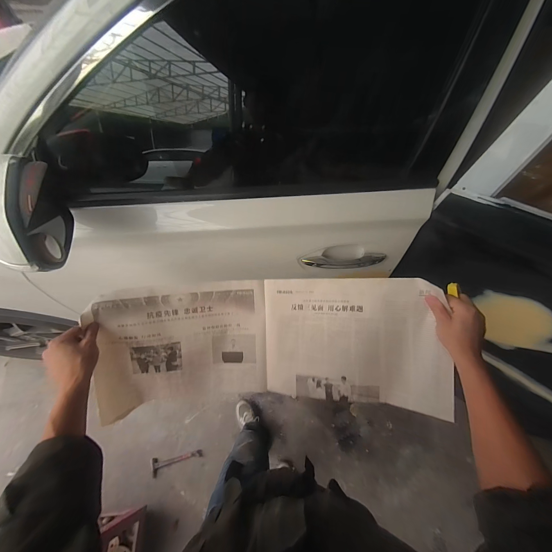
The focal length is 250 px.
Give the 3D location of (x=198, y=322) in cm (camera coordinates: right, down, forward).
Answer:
(-18.0, 10.9, 57.2)

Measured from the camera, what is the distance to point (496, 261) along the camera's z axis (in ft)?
2.120

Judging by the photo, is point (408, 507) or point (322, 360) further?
point (408, 507)

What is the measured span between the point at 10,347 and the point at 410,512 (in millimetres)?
2115

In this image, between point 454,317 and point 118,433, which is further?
point 118,433

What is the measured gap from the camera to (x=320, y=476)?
1172 mm

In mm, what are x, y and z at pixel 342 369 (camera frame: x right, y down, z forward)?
(144, 203, 540)

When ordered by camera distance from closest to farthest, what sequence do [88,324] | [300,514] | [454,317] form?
[300,514], [454,317], [88,324]

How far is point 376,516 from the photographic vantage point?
113.5 centimetres

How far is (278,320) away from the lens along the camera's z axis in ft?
1.891

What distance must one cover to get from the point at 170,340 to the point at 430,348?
542mm

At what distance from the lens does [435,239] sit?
27.32 inches

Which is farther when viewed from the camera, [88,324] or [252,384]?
[252,384]

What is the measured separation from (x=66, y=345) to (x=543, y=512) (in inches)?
26.88

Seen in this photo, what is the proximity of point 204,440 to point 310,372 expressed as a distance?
1035mm

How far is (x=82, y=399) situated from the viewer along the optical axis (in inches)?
16.01

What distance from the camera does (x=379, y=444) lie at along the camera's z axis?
1247mm

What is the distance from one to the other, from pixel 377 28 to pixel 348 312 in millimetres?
774

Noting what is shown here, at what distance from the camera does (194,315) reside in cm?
56.9

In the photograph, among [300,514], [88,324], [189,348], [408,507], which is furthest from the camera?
[408,507]

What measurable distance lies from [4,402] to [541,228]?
7.729 ft

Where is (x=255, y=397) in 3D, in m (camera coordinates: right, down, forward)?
(-0.114, 0.673, 1.367)

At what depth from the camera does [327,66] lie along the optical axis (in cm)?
97.7
